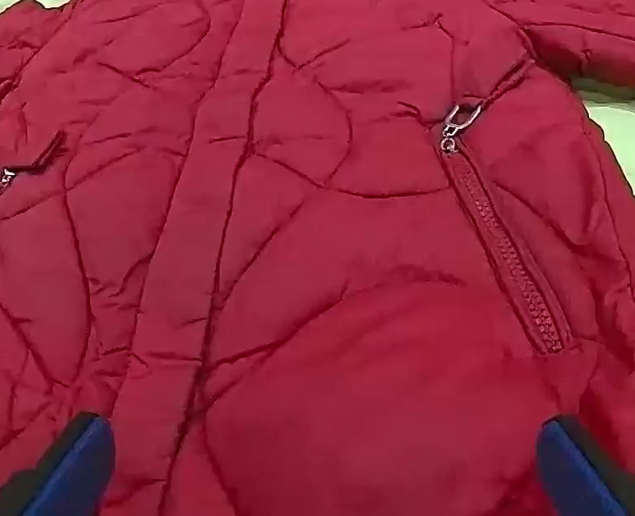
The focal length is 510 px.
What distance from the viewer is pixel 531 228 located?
0.214m

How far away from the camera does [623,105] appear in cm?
30.0

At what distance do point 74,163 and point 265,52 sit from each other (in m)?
0.162

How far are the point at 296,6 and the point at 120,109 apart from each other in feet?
0.574

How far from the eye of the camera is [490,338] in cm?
17.8

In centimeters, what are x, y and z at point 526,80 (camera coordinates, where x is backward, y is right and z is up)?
(-28.9, 13.2, 11.4)

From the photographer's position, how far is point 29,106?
14.39 inches

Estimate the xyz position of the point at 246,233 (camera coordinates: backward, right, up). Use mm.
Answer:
(-262, -37, 13)

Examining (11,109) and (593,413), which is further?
(11,109)

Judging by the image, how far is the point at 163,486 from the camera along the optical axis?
0.187 m

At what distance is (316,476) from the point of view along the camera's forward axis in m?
0.155

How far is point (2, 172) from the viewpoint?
12.82 inches

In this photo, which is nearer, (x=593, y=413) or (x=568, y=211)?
(x=593, y=413)

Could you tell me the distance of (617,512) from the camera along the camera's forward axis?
68 millimetres

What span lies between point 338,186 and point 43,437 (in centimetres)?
20.0

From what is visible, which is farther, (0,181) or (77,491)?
(0,181)

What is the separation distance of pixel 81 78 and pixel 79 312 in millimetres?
220

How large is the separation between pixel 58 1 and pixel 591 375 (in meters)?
0.626

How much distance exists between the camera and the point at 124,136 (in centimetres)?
31.7

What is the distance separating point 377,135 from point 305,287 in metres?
0.110

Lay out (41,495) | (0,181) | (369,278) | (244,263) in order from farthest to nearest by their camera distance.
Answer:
(0,181) → (244,263) → (369,278) → (41,495)

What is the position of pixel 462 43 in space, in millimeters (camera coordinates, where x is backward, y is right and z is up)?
(-315, 98, 147)

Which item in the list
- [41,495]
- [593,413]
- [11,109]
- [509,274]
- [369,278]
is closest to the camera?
[41,495]
